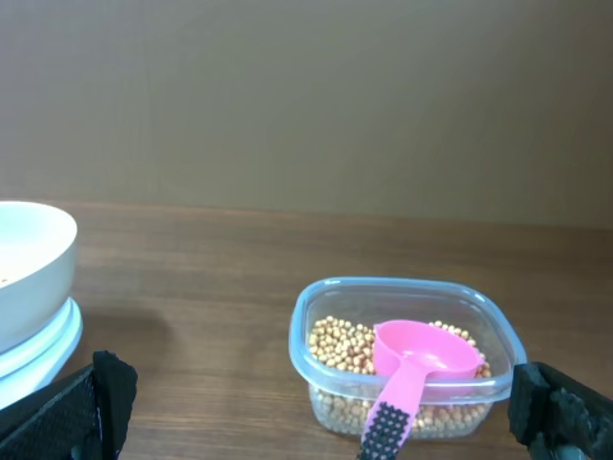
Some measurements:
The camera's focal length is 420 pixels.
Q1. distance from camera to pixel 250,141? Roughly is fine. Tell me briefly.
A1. Looking through the camera, pixel 250,141 is about 60 centimeters away.

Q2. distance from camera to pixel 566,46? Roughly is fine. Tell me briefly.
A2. Looking through the camera, pixel 566,46 is about 53 centimeters away.

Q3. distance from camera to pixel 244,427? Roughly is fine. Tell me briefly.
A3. Looking through the camera, pixel 244,427 is about 30 centimeters away.

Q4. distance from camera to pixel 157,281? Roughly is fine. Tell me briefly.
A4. Looking through the camera, pixel 157,281 is about 46 centimeters away.

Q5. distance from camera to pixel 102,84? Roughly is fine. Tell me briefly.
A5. Looking through the camera, pixel 102,84 is about 57 centimeters away.

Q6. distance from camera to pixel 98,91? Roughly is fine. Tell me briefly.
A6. Looking through the camera, pixel 98,91 is about 57 centimeters away.

